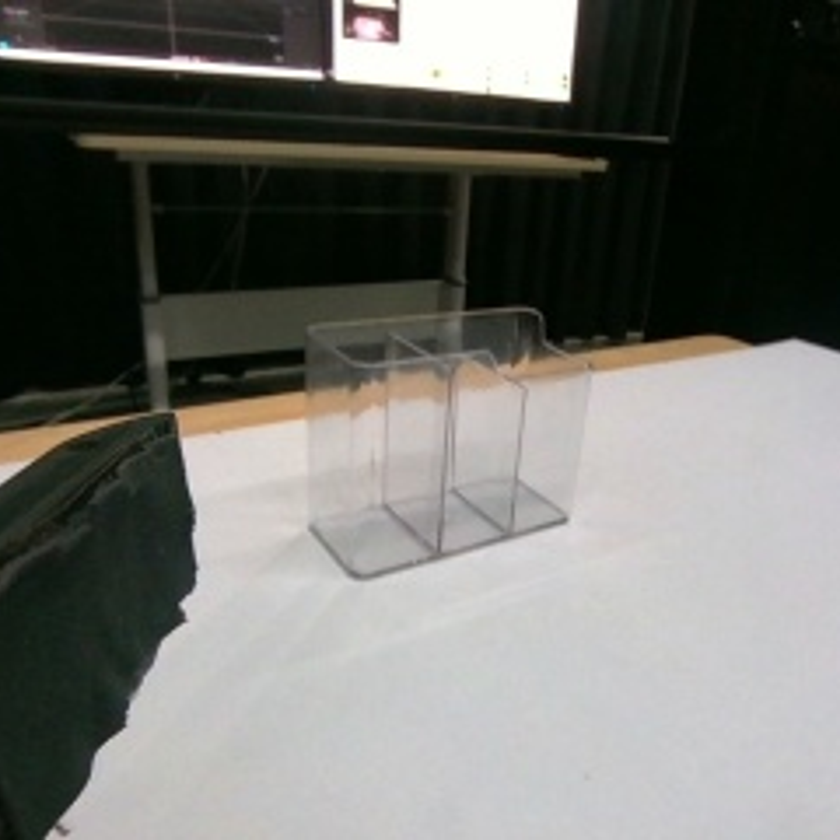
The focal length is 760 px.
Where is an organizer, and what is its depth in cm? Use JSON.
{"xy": [446, 397], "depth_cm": 33.0}
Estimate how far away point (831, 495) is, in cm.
46.1
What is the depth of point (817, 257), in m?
1.547
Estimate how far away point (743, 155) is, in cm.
154.1
